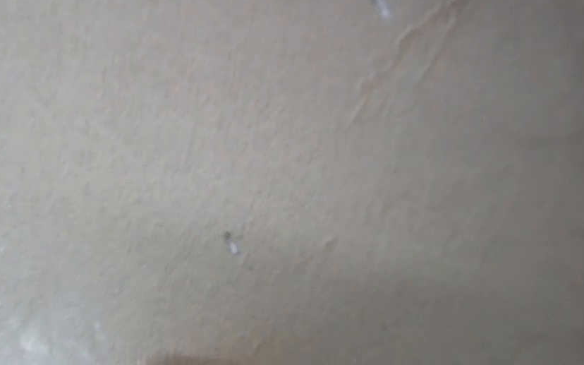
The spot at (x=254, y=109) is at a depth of 10.1 centimetres.
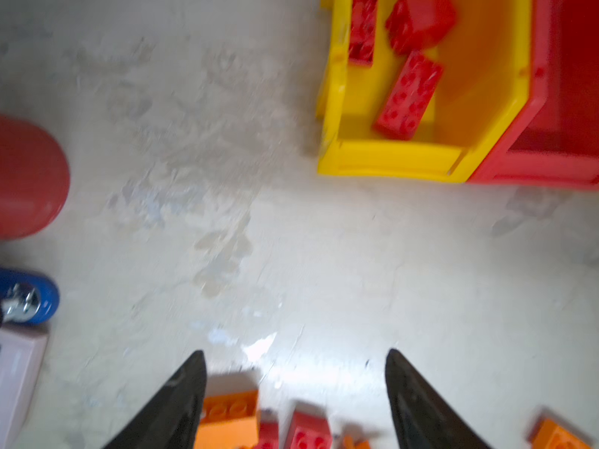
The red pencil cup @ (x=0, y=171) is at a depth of 15.3 centimetres.
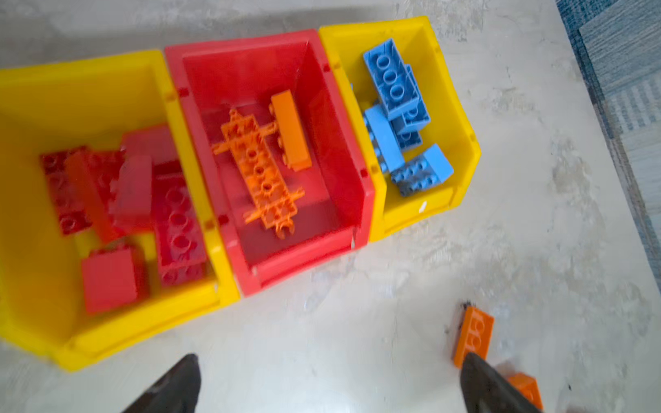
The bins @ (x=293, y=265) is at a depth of 23.3 centimetres.
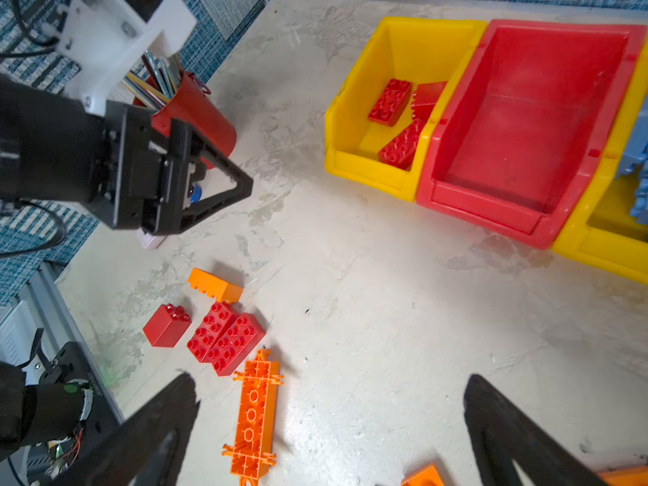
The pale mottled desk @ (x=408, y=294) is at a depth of 28.9 centimetres.
